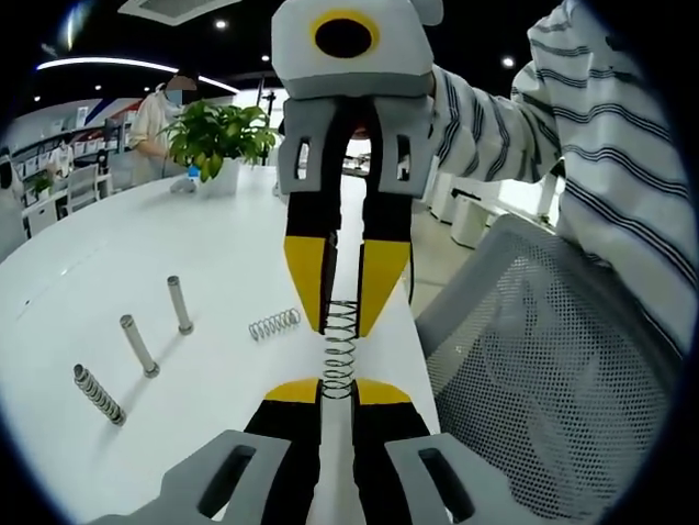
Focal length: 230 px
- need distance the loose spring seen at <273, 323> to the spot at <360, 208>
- About 60.1 centimeters
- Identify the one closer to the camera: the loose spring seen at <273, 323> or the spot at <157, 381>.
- The spot at <157, 381>
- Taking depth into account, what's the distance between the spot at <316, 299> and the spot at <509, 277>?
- About 20.1 centimeters
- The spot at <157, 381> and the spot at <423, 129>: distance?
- About 25.3 centimeters
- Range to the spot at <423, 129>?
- About 10.0 centimeters
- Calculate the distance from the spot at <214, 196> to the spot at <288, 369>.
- About 68.1 centimeters
